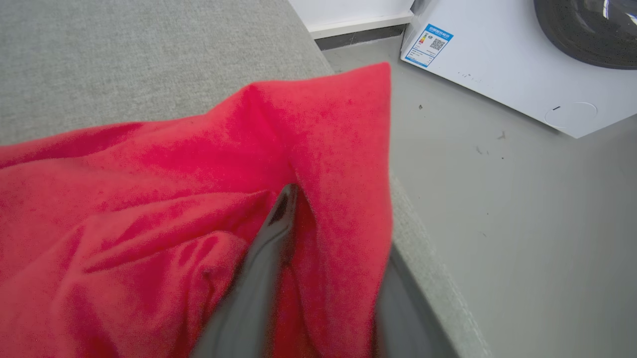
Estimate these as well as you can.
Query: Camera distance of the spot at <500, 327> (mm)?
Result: 459
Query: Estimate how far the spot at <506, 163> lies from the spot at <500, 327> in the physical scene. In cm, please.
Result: 42.3
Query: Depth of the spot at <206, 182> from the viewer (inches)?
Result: 3.9
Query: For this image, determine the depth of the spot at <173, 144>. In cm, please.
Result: 9.8
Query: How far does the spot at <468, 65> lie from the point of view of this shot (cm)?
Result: 65.1
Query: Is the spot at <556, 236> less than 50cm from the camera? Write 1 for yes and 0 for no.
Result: 0
